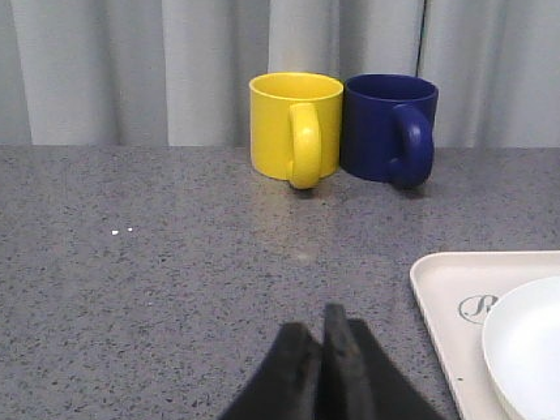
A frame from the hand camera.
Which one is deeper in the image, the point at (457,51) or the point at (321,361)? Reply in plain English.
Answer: Looking at the point at (321,361) and the point at (457,51), the one further back is the point at (457,51).
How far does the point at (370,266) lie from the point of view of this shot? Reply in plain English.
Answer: The distance from the camera to the point at (370,266) comes out to 466 millimeters.
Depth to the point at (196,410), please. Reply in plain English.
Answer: The image puts the point at (196,410) at a depth of 340 millimeters.
